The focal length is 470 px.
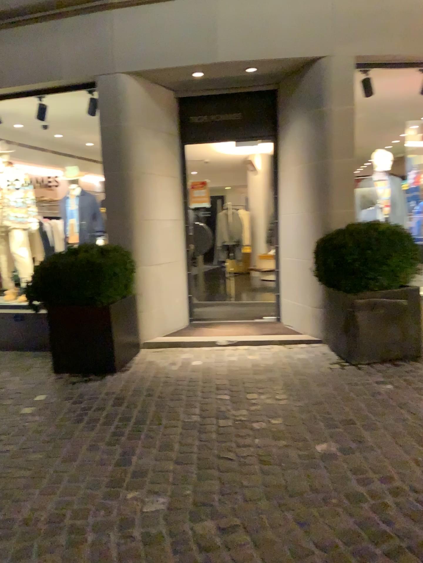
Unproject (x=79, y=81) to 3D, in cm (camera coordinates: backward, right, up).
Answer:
(-454, -127, 189)

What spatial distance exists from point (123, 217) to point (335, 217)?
2.02 meters

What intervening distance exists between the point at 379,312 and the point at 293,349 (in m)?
0.89

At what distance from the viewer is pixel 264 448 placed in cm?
255

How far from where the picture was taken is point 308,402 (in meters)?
3.12

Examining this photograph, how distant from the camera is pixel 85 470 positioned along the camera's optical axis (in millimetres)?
2436

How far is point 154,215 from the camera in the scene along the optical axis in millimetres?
4934

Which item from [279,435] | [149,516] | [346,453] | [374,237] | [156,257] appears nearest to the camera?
[149,516]

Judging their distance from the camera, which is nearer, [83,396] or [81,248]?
[83,396]

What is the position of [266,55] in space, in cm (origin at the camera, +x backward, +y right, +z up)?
(-421, 50, 199)

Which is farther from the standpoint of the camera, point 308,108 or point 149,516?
point 308,108

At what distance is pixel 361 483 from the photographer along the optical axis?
7.09 ft

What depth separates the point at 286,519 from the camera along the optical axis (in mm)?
1956

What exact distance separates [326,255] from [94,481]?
7.88ft

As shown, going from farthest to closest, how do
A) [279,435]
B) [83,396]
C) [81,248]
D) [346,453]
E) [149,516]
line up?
[81,248], [83,396], [279,435], [346,453], [149,516]

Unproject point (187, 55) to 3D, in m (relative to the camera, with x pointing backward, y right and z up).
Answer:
(-4.27, -0.21, 2.01)

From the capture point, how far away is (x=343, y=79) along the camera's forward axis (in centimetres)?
422

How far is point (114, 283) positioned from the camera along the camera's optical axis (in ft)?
13.0

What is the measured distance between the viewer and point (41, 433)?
2908 mm

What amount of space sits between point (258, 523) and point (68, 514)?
844 millimetres

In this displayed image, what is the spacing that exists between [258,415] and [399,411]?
0.87 metres

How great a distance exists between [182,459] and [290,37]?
3657mm
